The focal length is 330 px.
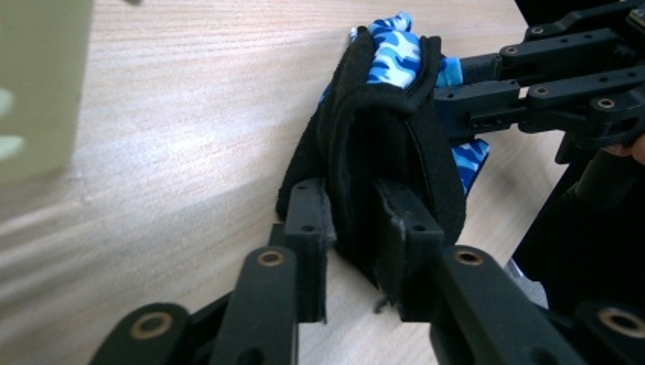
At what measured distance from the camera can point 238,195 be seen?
0.330ft

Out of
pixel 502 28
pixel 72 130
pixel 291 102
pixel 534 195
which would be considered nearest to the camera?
pixel 72 130

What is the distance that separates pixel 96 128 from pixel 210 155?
29 mm

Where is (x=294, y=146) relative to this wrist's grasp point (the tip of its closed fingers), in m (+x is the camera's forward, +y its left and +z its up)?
(0.005, 0.020, 0.020)

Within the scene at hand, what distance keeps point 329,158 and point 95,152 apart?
60 mm

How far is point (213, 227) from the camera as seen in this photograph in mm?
93

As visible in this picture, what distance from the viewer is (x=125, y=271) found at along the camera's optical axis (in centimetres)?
7.7

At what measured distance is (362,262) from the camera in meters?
0.10

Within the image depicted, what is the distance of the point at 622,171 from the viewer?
0.598 ft

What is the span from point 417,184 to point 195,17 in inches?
3.63

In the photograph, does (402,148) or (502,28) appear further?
(502,28)

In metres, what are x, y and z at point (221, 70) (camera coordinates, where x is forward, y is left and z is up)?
(0.112, 0.034, 0.038)

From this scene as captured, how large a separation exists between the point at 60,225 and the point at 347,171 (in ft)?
0.23

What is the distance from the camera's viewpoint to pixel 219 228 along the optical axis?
0.309 feet

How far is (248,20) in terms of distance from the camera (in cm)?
12.6

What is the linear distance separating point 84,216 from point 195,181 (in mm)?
27

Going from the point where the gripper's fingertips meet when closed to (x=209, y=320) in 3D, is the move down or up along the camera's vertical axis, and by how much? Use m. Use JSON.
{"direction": "down", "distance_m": 0.018}

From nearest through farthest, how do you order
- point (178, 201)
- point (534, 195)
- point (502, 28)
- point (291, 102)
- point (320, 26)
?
1. point (178, 201)
2. point (291, 102)
3. point (320, 26)
4. point (534, 195)
5. point (502, 28)

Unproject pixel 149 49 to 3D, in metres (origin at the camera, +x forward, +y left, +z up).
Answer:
(0.098, 0.052, 0.040)

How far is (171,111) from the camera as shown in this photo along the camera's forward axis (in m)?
0.10

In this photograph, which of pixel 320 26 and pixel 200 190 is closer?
pixel 200 190

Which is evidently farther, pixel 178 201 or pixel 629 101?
pixel 629 101

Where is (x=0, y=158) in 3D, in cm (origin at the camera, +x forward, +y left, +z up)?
(5.7, 5.6, 0.4)

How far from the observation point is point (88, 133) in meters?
0.08

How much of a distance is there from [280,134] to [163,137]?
0.129 feet

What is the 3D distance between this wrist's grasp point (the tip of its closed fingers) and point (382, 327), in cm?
4.6

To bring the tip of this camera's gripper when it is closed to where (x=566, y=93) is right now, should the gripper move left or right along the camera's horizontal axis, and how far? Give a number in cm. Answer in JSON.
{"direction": "right", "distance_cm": 9.1}
